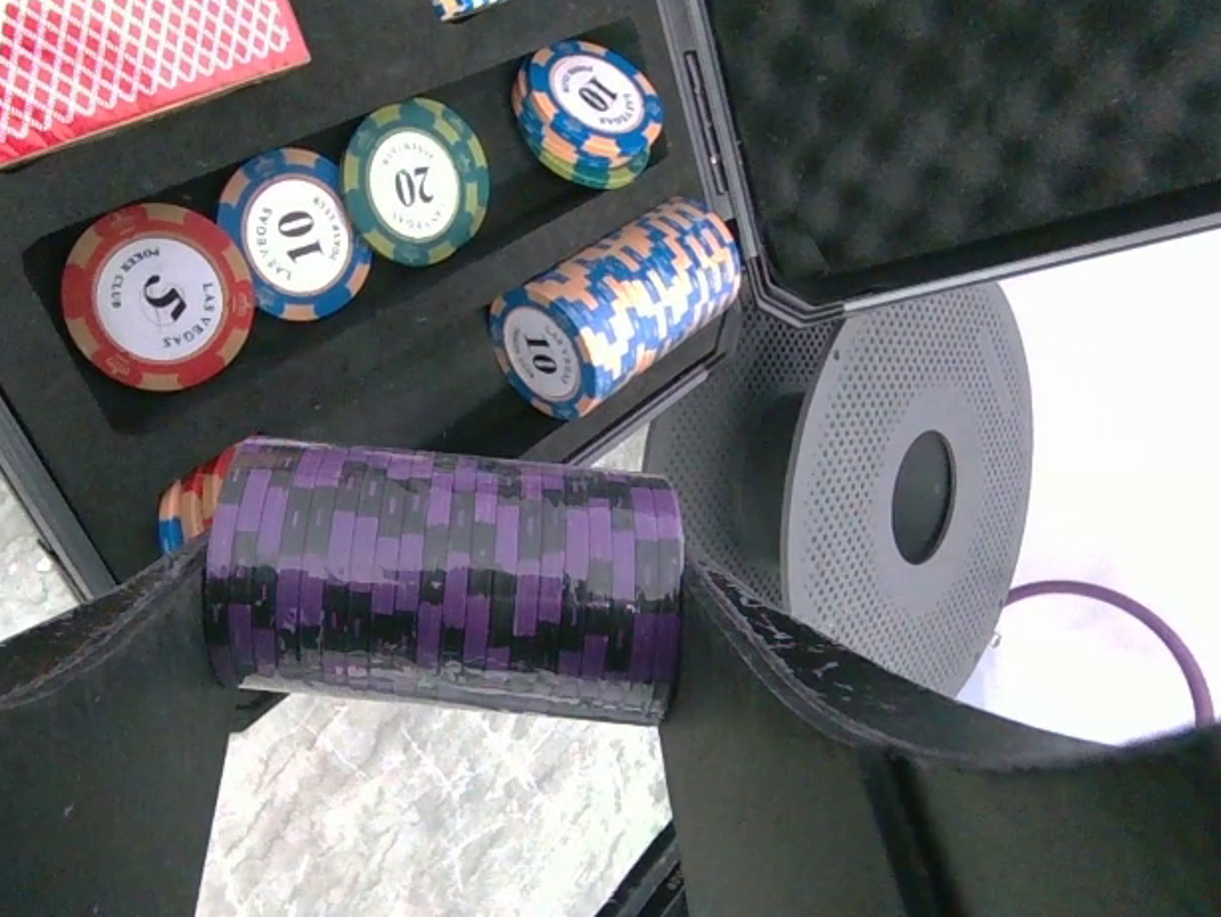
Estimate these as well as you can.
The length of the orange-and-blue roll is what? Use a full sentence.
In the real world, the longest dimension of the orange-and-blue roll is about 7.6 cm.

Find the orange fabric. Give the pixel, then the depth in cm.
I can't tell, because I don't see any orange fabric.

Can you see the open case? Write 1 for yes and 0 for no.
1

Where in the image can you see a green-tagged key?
I can't see the green-tagged key here.

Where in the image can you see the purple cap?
No purple cap in view, so I can't say.

